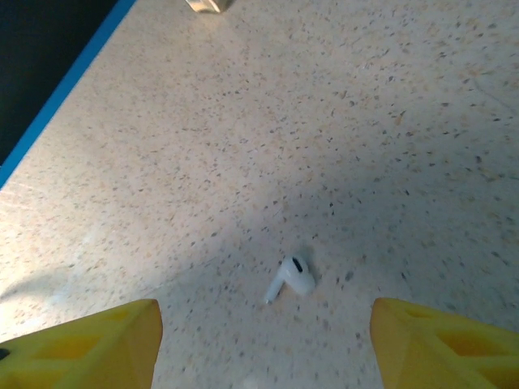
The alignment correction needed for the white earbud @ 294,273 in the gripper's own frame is 1.6 cm right and 3.9 cm down.
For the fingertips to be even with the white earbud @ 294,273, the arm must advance 6.6 cm.
